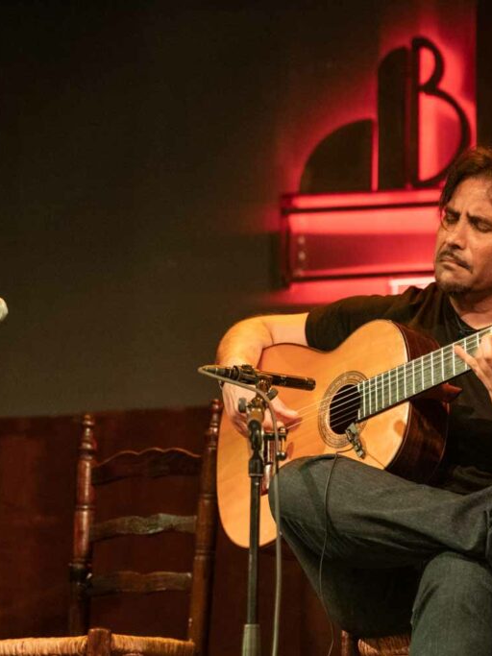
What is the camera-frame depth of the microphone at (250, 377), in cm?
238.1
